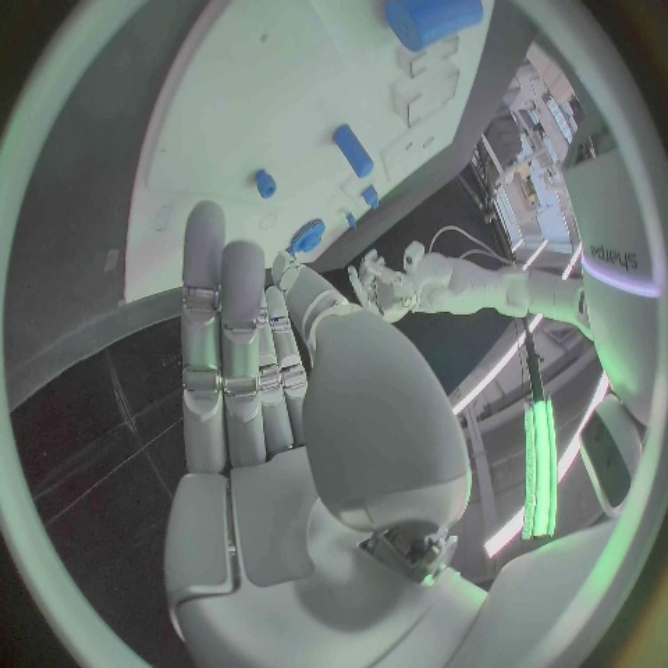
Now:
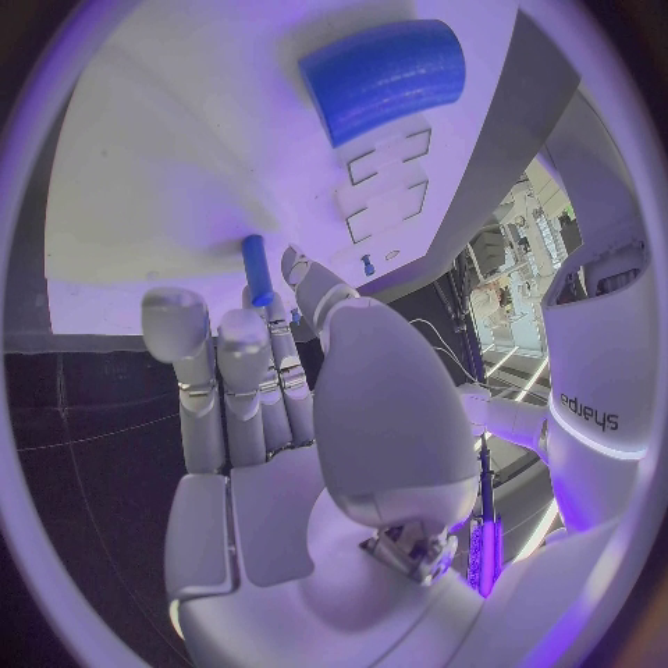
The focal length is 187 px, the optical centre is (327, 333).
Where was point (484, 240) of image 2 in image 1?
[497, 128]
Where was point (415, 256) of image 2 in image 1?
[444, 144]
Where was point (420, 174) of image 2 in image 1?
[453, 67]
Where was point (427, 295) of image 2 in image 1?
[453, 191]
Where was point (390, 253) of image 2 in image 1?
[426, 141]
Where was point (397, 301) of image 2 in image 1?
[426, 201]
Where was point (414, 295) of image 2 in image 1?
[440, 192]
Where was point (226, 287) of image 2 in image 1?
[302, 190]
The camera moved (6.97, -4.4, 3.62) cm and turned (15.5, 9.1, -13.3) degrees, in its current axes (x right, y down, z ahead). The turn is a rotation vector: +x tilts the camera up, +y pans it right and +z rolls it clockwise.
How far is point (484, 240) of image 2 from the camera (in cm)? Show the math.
Match in image 1: (497, 128)
Lens distortion: too large to triangulate
Depth: about 142.0 cm
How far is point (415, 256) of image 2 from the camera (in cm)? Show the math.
Match in image 1: (444, 144)
Lens distortion: too large to triangulate
Depth: about 31.6 cm
